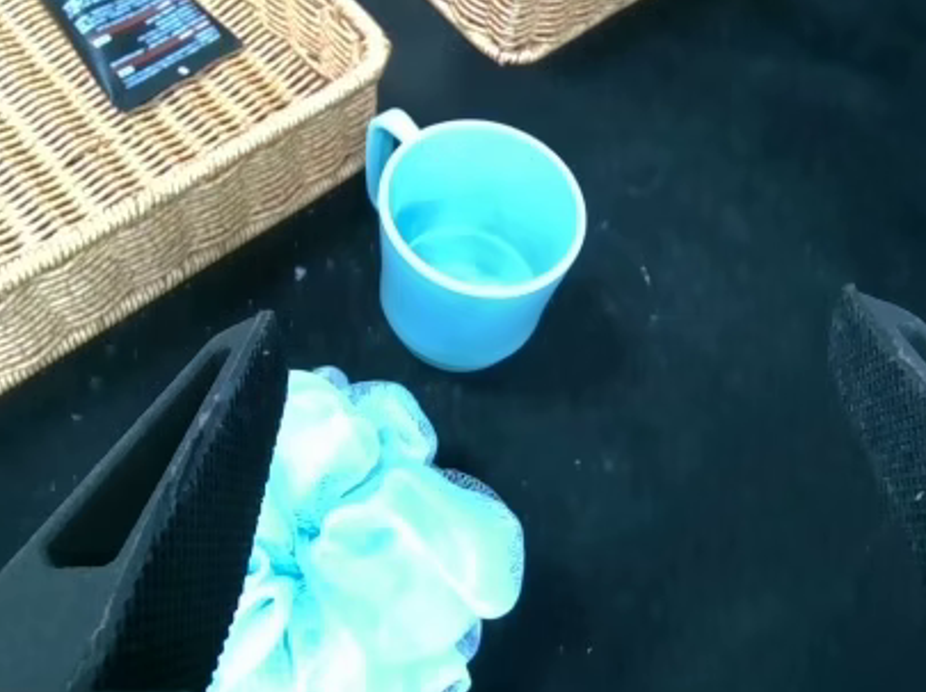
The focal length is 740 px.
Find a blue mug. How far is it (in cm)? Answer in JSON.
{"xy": [474, 186], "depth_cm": 31.9}
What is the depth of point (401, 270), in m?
0.276
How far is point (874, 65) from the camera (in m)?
0.486
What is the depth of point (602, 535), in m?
0.327
